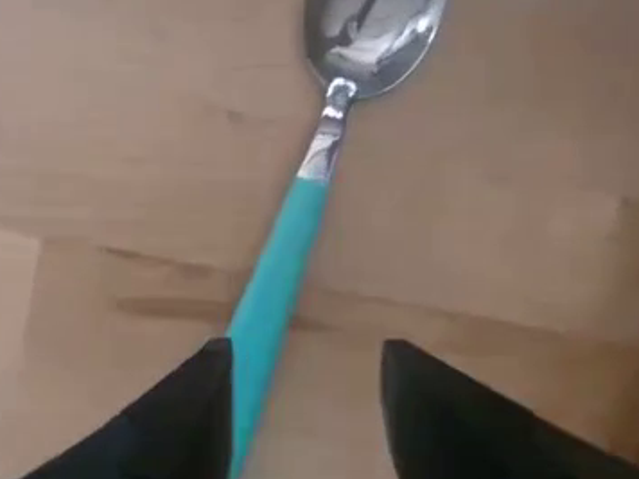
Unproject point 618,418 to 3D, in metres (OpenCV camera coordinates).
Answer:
(0.094, 0.057, 0.191)

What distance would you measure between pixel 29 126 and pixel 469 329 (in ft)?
0.47

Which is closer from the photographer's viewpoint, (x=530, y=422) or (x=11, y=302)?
(x=530, y=422)

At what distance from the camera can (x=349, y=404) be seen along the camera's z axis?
178 mm

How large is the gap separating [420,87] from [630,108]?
0.211 feet

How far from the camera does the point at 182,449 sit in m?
0.06

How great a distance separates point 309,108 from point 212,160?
0.03 meters

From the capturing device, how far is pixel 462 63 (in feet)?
0.57

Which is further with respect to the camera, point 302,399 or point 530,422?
point 302,399

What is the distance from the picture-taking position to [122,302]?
6.45 inches

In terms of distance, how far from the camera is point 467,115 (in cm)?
17.5

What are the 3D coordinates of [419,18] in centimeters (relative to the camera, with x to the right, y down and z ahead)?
(2.7, -6.2, 16.8)

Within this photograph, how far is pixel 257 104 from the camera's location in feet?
0.54

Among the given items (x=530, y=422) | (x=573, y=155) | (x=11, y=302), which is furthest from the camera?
(x=573, y=155)

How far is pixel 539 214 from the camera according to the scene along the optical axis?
0.595 ft

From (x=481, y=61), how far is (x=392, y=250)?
2.37 inches

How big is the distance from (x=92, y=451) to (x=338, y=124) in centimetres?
12.8

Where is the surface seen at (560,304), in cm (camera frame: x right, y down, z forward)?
(7.3, 2.0, 18.5)

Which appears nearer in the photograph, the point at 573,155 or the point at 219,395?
the point at 219,395

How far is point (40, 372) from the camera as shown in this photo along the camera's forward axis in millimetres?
162

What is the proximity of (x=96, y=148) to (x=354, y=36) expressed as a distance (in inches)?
3.14

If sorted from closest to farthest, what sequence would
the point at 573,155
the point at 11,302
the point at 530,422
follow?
the point at 530,422 < the point at 11,302 < the point at 573,155

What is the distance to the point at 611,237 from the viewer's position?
0.609 ft
